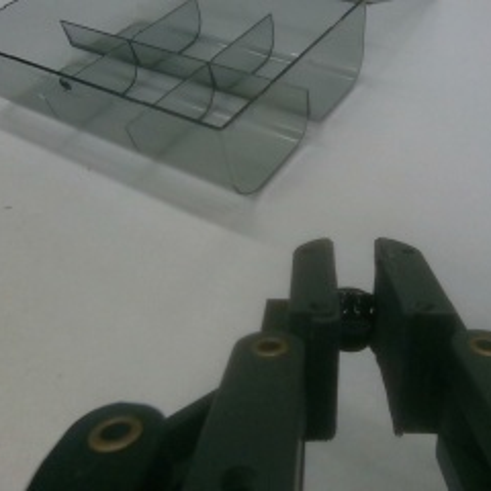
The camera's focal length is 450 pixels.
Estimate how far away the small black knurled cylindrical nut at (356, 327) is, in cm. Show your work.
Physical size ≈ 1.3 cm
Endpoints: (356, 289), (356, 350)
Apparent size = 350 − 289 = 61 px
Distance from the camera = focal length × physical size ÷ apparent size = 450 × 1.3 ÷ 61 = 9.6 cm
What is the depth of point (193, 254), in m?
0.19
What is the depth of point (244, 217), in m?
0.20
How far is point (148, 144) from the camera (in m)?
0.20
